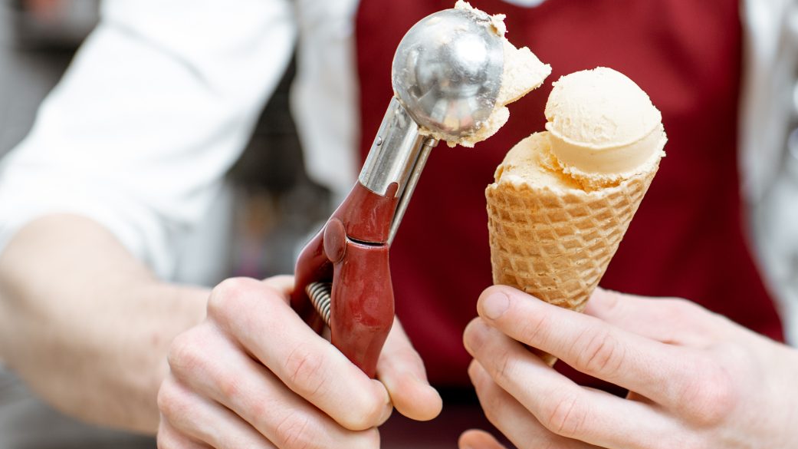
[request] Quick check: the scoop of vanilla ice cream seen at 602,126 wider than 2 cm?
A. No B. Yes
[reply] B
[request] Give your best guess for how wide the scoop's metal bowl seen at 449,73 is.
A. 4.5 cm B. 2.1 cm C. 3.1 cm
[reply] A
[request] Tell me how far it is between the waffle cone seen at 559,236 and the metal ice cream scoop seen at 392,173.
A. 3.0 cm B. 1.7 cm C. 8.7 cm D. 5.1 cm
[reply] C
